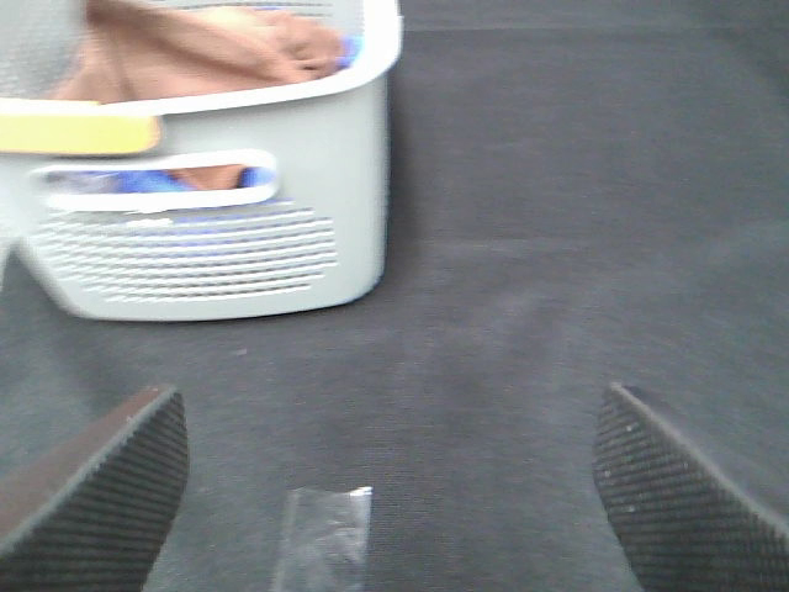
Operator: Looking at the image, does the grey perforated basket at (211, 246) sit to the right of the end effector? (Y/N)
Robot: N
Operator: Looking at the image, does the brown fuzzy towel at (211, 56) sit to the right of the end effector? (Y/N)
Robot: N
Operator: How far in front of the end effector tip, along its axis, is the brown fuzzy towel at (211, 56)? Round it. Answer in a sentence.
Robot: The approach-axis offset between the TCP and the brown fuzzy towel at (211, 56) is 36 centimeters.
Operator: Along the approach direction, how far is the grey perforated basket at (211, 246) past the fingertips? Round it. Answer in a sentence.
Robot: The grey perforated basket at (211, 246) lies ahead of the gripper tips, along the gripper axis, by 25 centimeters.
